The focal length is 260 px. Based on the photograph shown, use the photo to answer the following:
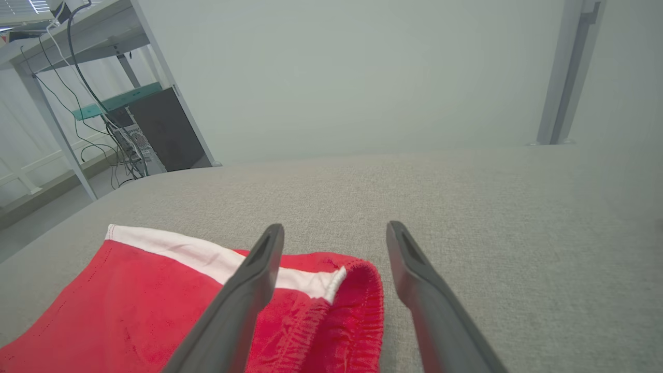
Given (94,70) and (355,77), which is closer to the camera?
(355,77)

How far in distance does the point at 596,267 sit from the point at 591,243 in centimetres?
2.3

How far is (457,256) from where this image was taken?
0.641 ft

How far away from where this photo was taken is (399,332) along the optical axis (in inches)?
6.28

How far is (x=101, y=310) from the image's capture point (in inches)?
8.41

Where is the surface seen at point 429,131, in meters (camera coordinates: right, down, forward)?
(0.235, -0.129, 0.603)

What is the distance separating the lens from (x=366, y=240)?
23.3cm

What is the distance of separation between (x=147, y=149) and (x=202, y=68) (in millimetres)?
661

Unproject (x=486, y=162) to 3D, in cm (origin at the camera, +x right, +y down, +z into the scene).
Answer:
(19.1, -2.8, 30.7)

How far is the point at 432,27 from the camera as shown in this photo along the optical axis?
0.50 m

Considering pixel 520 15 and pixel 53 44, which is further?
pixel 53 44

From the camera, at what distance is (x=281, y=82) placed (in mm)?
633

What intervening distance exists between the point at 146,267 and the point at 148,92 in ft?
3.62

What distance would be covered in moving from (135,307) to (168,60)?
0.69 metres

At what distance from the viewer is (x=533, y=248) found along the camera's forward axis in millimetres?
187

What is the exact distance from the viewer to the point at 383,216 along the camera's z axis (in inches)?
10.04

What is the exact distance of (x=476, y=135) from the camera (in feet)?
1.90

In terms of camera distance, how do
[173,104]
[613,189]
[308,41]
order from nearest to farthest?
[613,189] < [308,41] < [173,104]

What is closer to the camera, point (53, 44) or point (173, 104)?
point (53, 44)

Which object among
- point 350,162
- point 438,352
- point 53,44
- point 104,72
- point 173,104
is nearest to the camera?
point 438,352

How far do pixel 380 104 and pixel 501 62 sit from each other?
25.1 cm

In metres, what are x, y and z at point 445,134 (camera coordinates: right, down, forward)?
(0.272, -0.120, 0.597)

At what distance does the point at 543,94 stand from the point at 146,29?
94.8 cm
